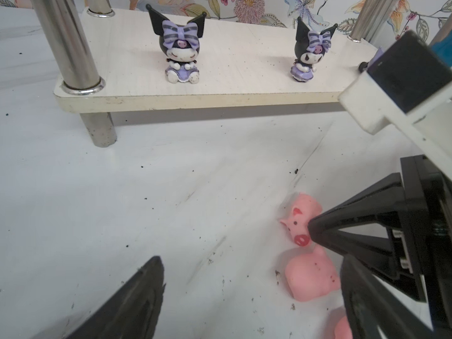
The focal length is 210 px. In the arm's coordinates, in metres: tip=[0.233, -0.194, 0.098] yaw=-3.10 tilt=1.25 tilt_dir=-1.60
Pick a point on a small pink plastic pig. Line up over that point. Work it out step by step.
Small pink plastic pig: pixel (311, 274)
Where the gripper would land: (224, 311)
Error right in the image ≈ 0.063 m
Error up in the image ≈ 0.019 m
Image right, in the arm's axes = (cos(yaw), sin(yaw)) = (cos(-3.10), sin(-3.10)) = (-0.999, -0.042)
Image up, in the arm's axes = (-sin(yaw), cos(yaw)) = (0.042, -0.999)
Move = error right · image right + error up · image up = 0.063 · (-0.999, -0.042) + 0.019 · (0.042, -0.999) = (-0.062, -0.022) m
Target = tip + move = (0.233, -0.194) + (-0.062, -0.022) = (0.171, -0.216) m
Distance to move = √((-0.062)² + (-0.022)²) = 0.066 m
Already lined up (within 0.02 m)? 0.066 ≥ 0.02, so no
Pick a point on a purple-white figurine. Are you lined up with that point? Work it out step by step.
Purple-white figurine: pixel (313, 43)
Where the gripper would land: (224, 311)
Error right in the image ≈ 0.065 m
Error up in the image ≈ 0.210 m
Image right, in the arm's axes = (cos(yaw), sin(yaw)) = (cos(-3.10), sin(-3.10)) = (-0.999, -0.042)
Image up, in the arm's axes = (-sin(yaw), cos(yaw)) = (0.042, -0.999)
Move = error right · image right + error up · image up = 0.065 · (-0.999, -0.042) + 0.210 · (0.042, -0.999) = (-0.056, -0.213) m
Target = tip + move = (0.233, -0.194) + (-0.056, -0.213) = (0.177, -0.407) m
Distance to move = √((-0.056)² + (-0.213)²) = 0.220 m
Lined up (within 0.02 m)? 0.220 ≥ 0.02, so no
